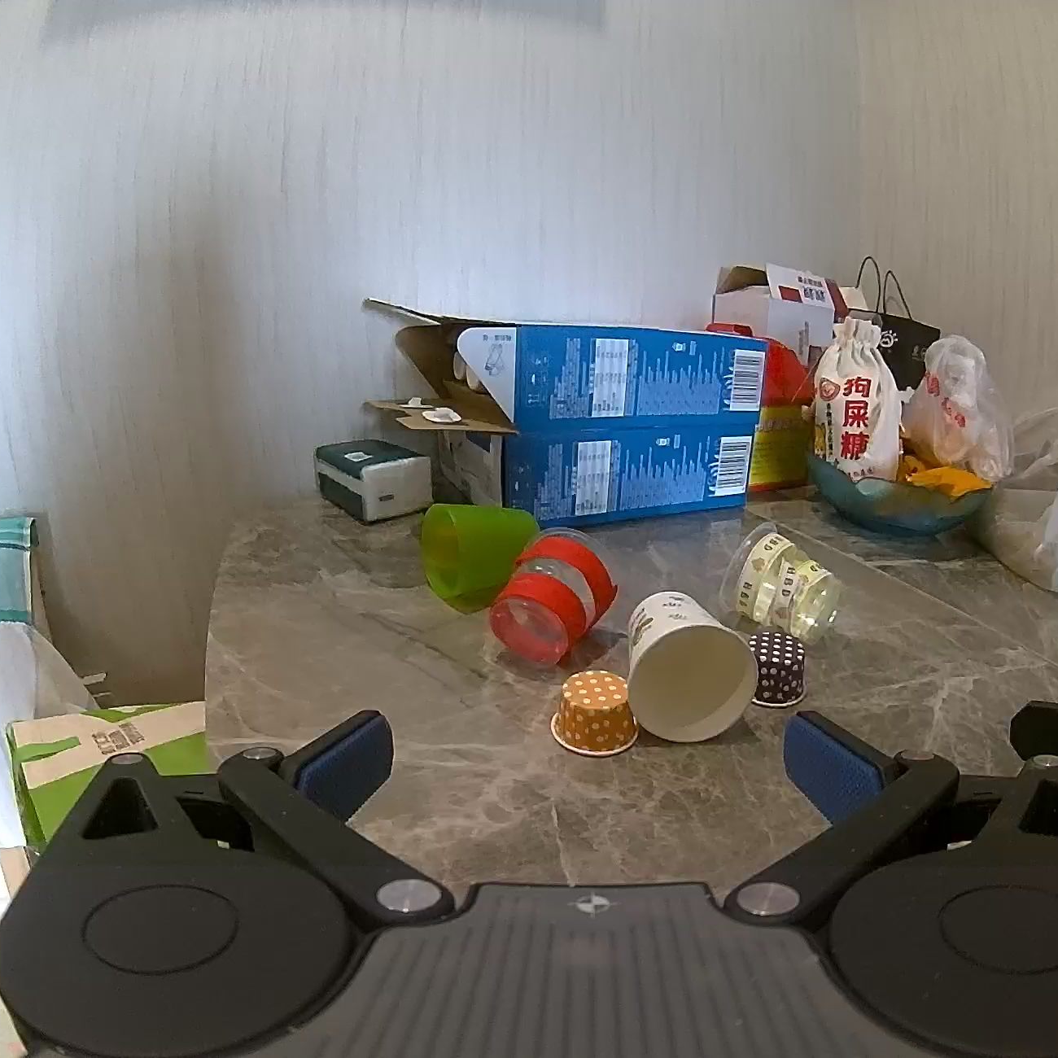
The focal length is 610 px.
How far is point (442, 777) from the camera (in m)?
0.294
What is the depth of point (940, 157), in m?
0.777
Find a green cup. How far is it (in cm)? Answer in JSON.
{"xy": [469, 554], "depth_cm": 44.5}
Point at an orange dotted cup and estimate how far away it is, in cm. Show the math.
Position in the image: (596, 711)
Opposite edges: (594, 670), (594, 757)
Apparent size = 757 − 670 = 87 px
Physical size ≈ 4.8 cm
Depth = focal length × physical size ÷ apparent size = 610 × 4.8 ÷ 87 = 33.7 cm
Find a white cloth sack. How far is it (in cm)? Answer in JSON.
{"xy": [854, 415], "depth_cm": 60.4}
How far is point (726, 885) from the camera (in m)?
0.238
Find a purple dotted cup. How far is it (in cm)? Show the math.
Position in the image: (777, 668)
Opposite edges: (777, 631), (777, 709)
Apparent size = 709 − 631 = 78 px
Physical size ≈ 4.9 cm
Depth = focal length × physical size ÷ apparent size = 610 × 4.9 ÷ 78 = 38.3 cm
